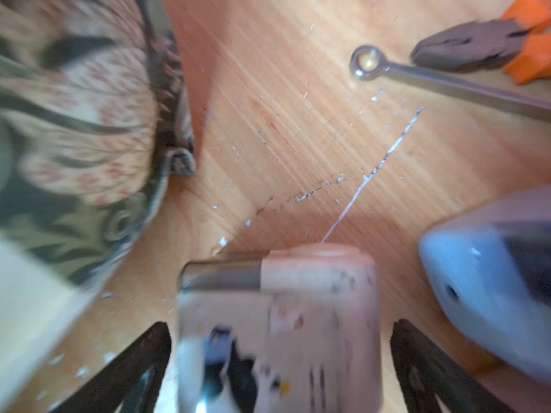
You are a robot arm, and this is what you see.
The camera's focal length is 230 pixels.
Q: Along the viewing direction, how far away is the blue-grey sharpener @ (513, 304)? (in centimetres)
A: 8.3 centimetres
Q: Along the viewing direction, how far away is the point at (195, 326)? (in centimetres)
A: 9.1 centimetres
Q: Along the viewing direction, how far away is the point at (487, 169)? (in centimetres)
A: 13.6 centimetres
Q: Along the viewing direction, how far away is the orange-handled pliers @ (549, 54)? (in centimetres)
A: 12.2 centimetres
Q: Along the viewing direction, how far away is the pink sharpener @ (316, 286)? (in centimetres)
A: 9.0 centimetres
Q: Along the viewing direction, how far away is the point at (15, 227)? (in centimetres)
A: 7.0 centimetres
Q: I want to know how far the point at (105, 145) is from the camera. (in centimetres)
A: 8.9 centimetres
